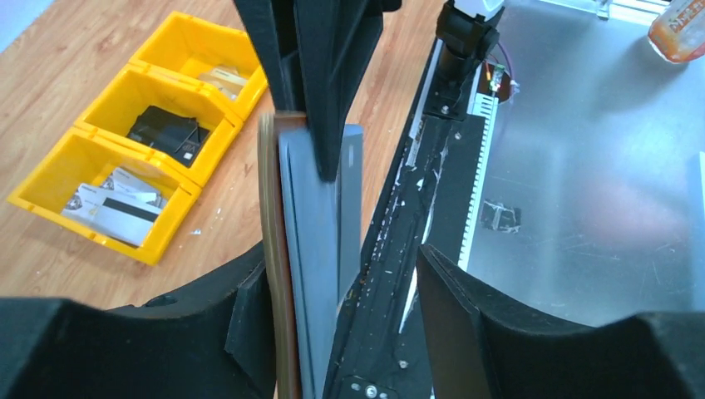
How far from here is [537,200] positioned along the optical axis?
1.758 feet

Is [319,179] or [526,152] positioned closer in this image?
[319,179]

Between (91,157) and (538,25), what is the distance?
801 millimetres

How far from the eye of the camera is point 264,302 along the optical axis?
95 mm

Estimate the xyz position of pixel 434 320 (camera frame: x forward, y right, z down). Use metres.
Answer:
(0.103, 0.022, 0.034)

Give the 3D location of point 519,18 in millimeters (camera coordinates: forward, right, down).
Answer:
(695, 313, -361)

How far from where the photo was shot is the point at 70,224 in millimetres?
416

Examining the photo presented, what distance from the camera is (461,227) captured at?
0.515m

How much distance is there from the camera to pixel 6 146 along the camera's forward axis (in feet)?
1.780

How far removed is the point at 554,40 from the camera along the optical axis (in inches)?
26.64

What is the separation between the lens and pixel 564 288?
484mm

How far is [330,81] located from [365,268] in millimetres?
388

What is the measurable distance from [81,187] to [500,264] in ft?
1.960

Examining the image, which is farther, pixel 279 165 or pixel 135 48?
pixel 135 48

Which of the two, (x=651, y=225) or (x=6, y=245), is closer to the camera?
(x=6, y=245)

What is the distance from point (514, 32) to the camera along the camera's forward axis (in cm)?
68.1

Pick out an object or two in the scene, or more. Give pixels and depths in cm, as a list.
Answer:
- yellow bins (125,93): 52.3 cm

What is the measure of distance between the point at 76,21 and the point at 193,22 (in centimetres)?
27.9
